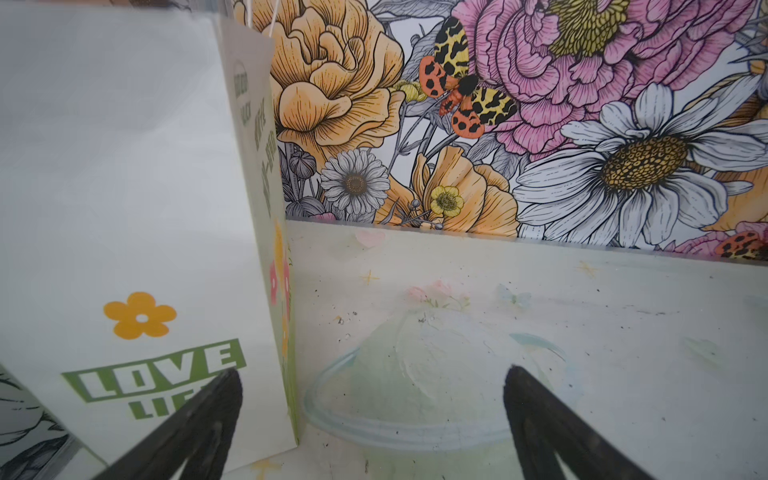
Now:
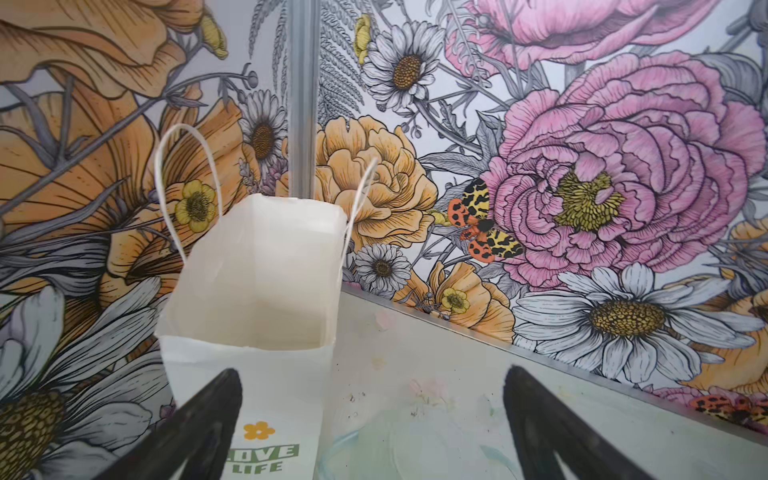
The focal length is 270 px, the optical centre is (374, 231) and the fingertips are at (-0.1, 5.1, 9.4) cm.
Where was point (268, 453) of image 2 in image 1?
[184, 366]
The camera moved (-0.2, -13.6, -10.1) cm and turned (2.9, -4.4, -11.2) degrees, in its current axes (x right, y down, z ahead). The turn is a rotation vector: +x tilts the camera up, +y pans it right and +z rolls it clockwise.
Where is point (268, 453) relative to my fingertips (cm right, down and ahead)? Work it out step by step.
In image 1: (184, 366)
Lens distortion: small, but non-square pixels can throw off triangulation
Estimated depth ≈ 24.5 cm
Right of the camera ≈ -9.6 cm
Down from the camera ≈ 18.9 cm
From the fingertips = (right, down, depth) − fingertips = (-9.6, 18.9, 24.5) − (-0.1, 5.1, 9.4) = (-9.5, 13.8, 15.1) cm
Between the fingers? no
